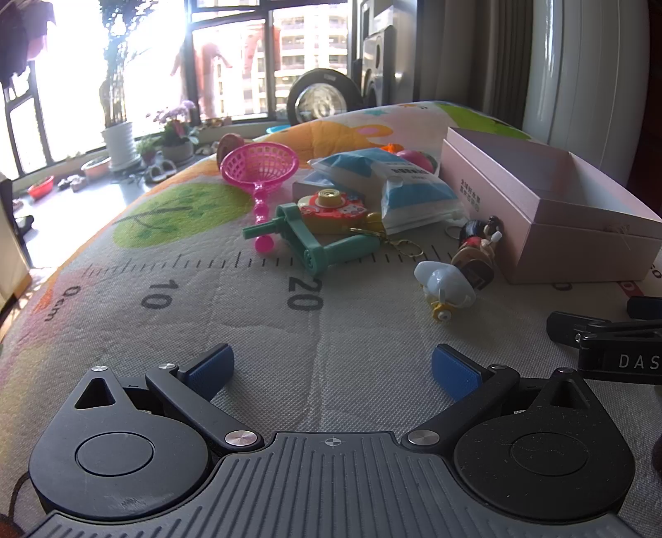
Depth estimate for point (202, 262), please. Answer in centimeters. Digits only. 20.6
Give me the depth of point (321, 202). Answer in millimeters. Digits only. 224
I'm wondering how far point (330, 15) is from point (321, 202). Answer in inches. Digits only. 96.8
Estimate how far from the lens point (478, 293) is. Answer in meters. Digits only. 0.182
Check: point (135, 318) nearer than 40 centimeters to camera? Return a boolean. true
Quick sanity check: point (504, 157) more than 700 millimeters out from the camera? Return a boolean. false
